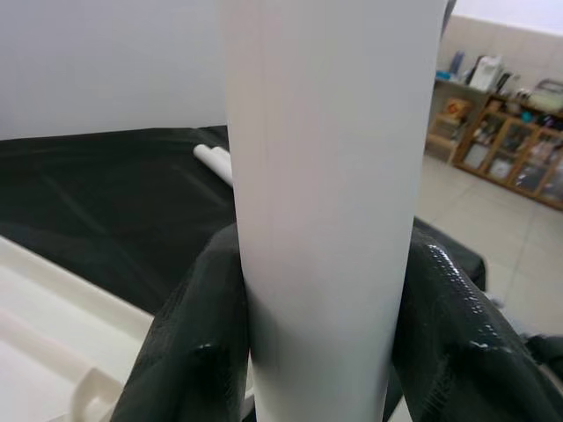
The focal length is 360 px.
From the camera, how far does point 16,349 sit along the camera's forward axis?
26.5 centimetres

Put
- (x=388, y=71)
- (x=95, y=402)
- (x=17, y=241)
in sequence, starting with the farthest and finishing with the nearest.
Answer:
(x=17, y=241), (x=95, y=402), (x=388, y=71)

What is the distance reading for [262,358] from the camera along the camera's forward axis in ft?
0.242

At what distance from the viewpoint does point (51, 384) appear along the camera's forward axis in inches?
9.74

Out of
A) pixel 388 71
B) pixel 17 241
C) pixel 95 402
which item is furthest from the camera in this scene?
pixel 17 241

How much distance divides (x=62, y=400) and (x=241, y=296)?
0.814 ft

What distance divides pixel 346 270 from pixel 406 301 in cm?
1.7

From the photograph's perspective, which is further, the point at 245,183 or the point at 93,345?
the point at 93,345

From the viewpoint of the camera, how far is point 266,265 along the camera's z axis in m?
0.065

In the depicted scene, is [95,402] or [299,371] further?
[95,402]

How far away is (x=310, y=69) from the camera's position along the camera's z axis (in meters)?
0.053

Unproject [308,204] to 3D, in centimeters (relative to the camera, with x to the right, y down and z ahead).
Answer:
(0.4, -0.1, 5.8)

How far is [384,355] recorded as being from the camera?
0.073 m

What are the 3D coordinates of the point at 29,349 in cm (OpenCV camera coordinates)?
(-18.8, 10.3, 26.5)

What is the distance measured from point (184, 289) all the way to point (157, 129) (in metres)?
0.752

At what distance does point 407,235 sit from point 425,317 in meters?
0.015

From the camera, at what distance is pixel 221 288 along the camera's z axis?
6.3 centimetres

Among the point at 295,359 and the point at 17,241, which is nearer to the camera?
the point at 295,359

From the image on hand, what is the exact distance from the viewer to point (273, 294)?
66 millimetres

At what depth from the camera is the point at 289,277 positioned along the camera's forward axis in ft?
0.206

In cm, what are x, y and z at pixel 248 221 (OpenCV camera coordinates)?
(-0.6, 0.2, 6.4)

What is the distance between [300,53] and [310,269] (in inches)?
1.35

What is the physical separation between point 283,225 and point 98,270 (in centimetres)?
36.3
